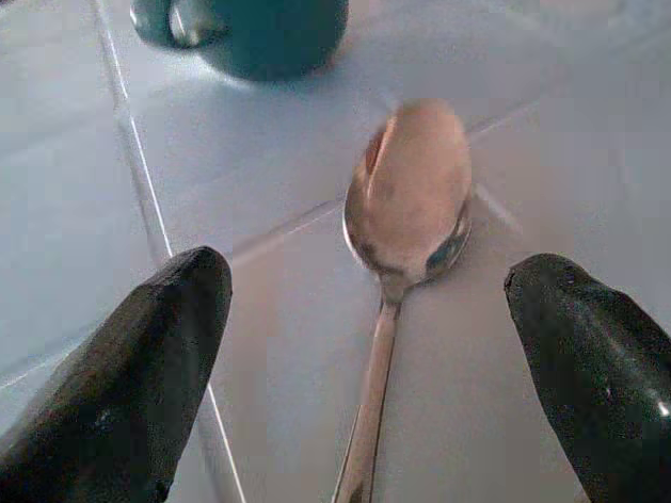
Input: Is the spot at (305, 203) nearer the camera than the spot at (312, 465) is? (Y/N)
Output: N.
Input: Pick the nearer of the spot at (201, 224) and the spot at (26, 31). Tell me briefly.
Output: the spot at (201, 224)
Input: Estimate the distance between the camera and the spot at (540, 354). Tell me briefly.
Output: Approximately 8.5 centimeters.
